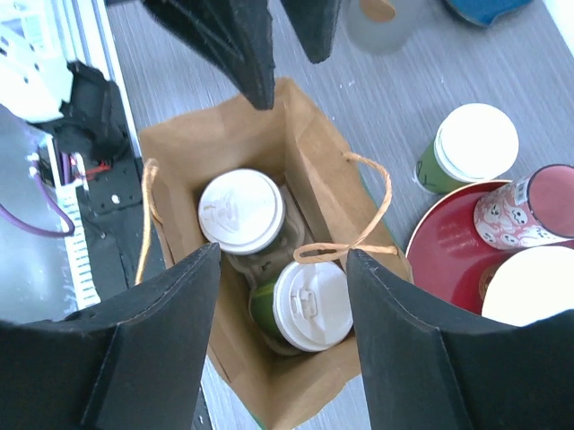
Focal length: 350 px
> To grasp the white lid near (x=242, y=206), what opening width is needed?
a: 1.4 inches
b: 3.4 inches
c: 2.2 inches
b: 3.4 inches
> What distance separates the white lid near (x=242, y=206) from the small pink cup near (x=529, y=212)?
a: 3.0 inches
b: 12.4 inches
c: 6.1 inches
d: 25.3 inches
b: 12.4 inches
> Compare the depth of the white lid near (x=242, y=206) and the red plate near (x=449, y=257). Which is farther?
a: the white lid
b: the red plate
b: the red plate
